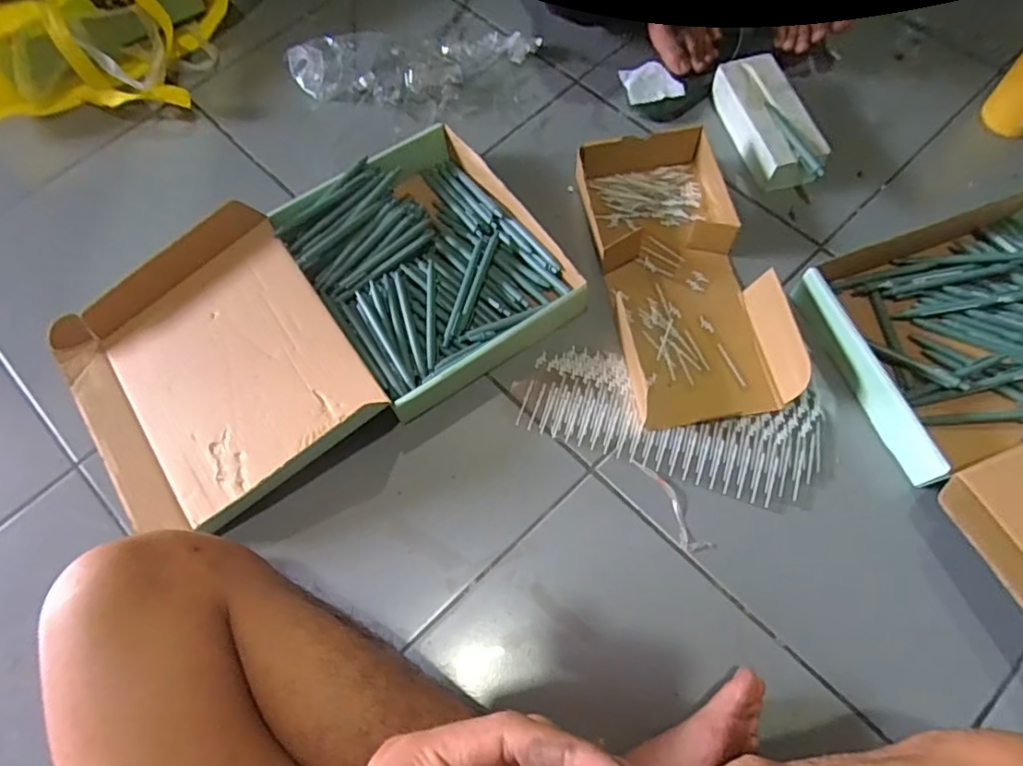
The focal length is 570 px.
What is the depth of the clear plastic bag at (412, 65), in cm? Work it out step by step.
Edge pixels: (284, 57), (536, 53)
Physical span ≈ 34.6 cm
Span in the image = √((536 - 284)² + (57 - 53)²) = 252 px
Depth = focal length · physical span / span in the image = 570 · 34.6 / 252 = 78.3 cm
